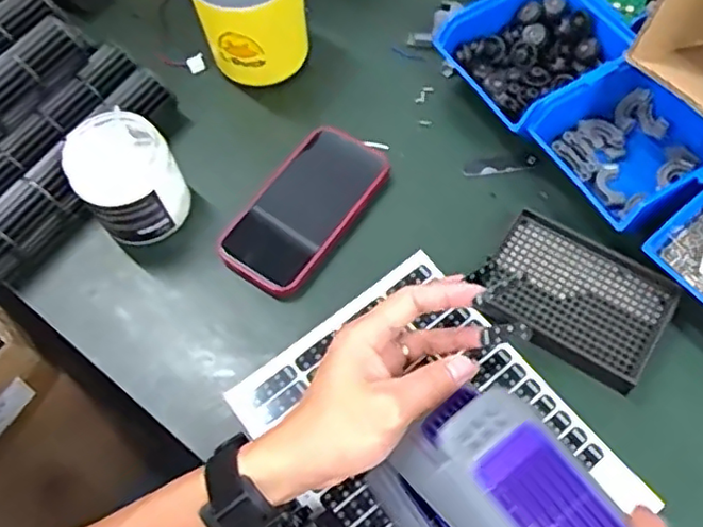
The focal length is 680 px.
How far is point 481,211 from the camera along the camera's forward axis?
561 mm

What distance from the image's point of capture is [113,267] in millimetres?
560

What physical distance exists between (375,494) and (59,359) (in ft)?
1.81

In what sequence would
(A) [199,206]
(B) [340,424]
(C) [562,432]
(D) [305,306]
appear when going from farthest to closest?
1. (A) [199,206]
2. (D) [305,306]
3. (C) [562,432]
4. (B) [340,424]

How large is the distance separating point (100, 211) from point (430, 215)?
0.843 feet

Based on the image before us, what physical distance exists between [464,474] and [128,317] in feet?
0.99

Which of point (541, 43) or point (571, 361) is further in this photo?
point (541, 43)

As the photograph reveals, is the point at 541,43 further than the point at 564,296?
Yes

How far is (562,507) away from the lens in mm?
371

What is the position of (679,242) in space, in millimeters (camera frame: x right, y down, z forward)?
(250, -16, 509)

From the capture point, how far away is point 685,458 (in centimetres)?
46.0

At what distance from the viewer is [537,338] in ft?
1.59

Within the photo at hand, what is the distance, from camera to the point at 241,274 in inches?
20.99

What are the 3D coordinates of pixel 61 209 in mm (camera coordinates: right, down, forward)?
(-238, -44, 573)

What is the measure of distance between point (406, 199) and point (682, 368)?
0.25 m

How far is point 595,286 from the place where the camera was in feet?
1.67

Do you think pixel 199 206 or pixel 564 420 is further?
pixel 199 206

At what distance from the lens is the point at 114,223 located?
536 mm

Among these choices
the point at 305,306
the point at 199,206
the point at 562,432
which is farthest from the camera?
the point at 199,206

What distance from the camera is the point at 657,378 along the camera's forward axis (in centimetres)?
48.1

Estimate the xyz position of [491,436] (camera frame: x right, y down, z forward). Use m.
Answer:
(0.079, 0.097, 0.381)

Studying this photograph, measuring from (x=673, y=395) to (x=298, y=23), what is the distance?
1.410 feet

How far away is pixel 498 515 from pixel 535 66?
39.1 centimetres
